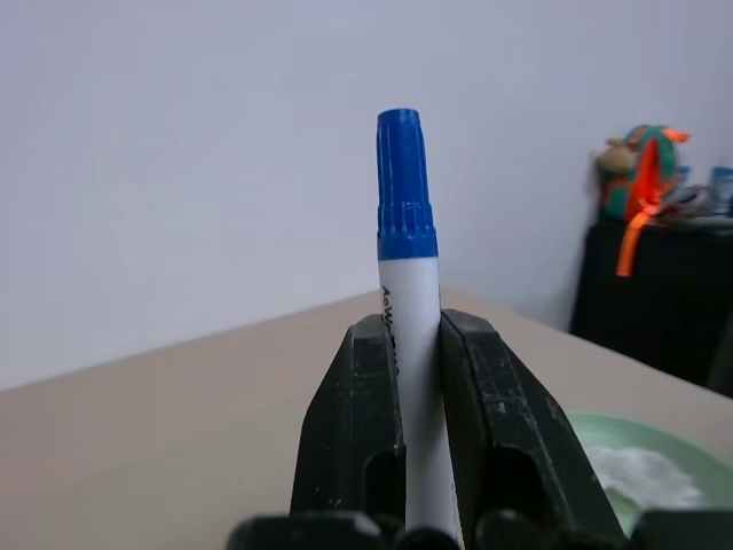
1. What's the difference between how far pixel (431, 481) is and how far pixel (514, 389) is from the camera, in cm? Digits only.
2.5
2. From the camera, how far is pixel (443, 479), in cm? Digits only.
9.3
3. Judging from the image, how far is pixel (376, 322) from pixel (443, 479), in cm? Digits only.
3.6
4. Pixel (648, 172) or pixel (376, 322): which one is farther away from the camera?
pixel (648, 172)
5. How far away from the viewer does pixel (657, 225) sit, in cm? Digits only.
96.1
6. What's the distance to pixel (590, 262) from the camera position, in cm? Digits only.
107.8
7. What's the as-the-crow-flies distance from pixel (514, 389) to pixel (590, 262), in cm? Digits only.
113.4
